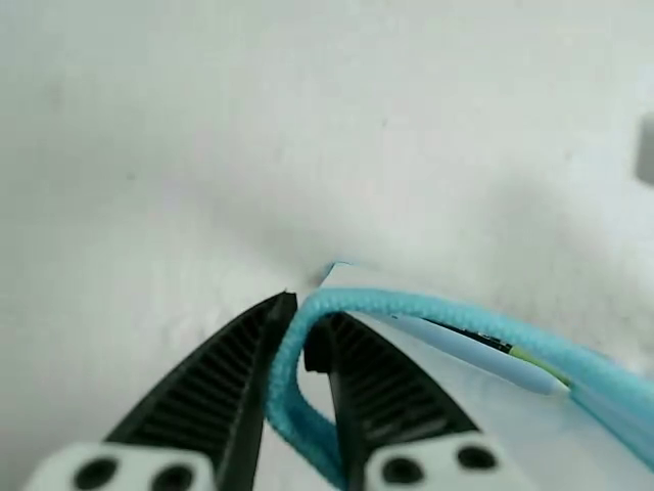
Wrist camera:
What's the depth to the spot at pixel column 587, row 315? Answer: 29.0 cm
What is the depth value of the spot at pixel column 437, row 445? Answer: 7.6 cm
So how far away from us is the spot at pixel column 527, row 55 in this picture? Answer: 28.5 cm
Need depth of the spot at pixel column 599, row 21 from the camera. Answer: 28.8 cm
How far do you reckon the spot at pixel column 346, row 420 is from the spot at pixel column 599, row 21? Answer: 31.3 cm
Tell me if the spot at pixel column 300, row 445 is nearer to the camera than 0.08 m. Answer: No
